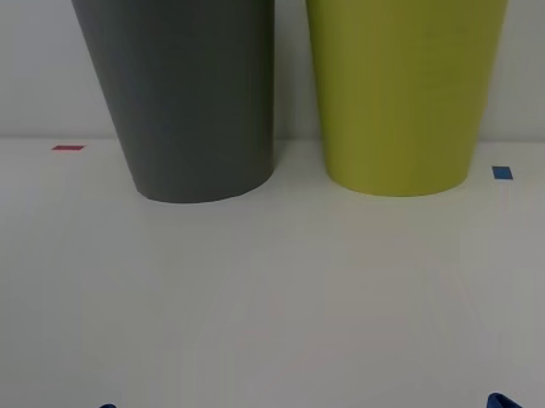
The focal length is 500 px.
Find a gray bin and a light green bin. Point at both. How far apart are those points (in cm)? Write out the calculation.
Gray bin: at (184, 71), depth ≈ 43.3 cm
Light green bin: at (407, 57), depth ≈ 42.1 cm
Difference across the image ≈ 19.2 cm
Depth difference = 43.3 - 42.1 = 1.2 cm
Total distance = √(difference across the image² + depth difference²) = √(19.2² + 1.2²) = 19.2 cm
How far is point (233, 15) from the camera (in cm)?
42.4
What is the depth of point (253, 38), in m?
0.455
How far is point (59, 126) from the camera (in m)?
0.714
